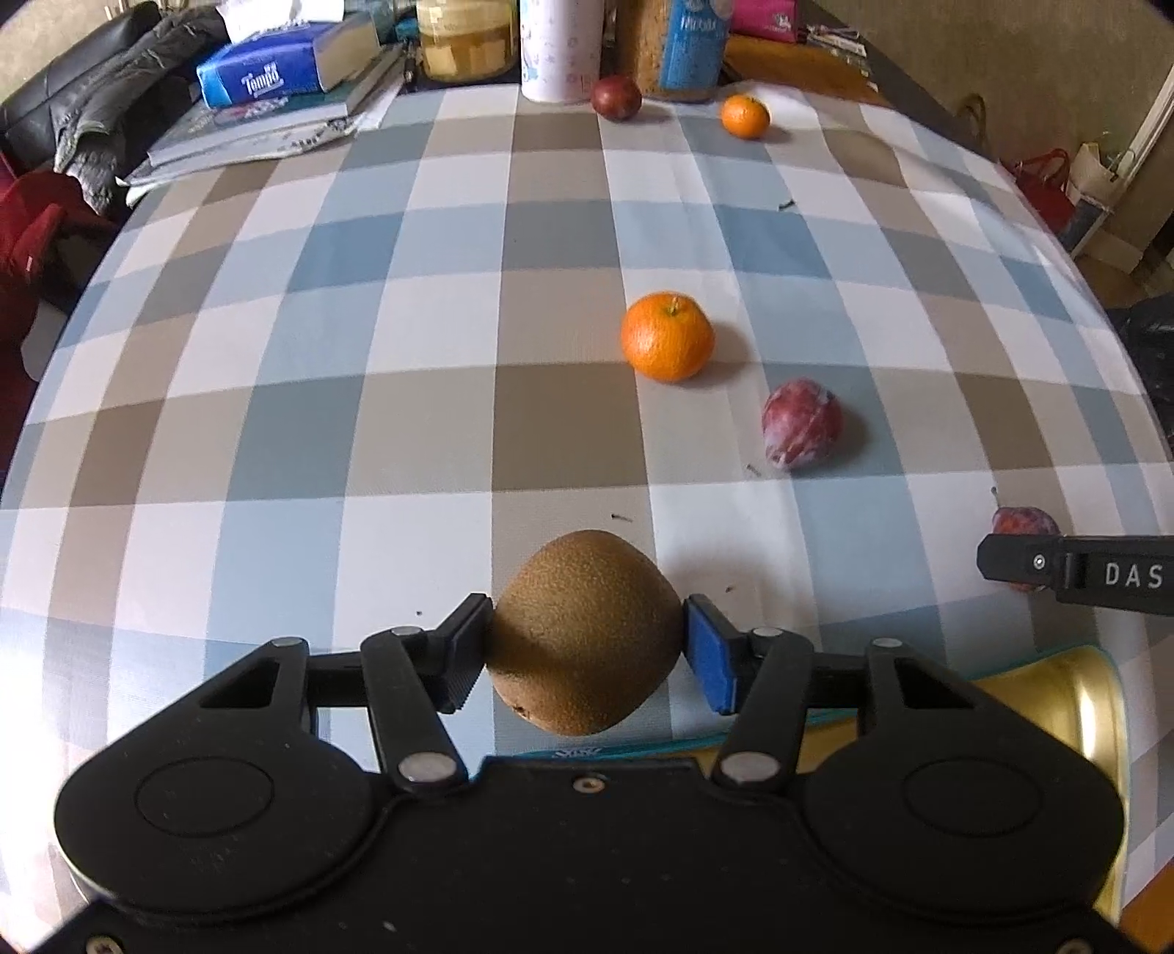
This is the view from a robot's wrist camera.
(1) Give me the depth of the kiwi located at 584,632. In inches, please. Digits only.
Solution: 5.1
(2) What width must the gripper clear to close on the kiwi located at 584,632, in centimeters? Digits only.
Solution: 5.4
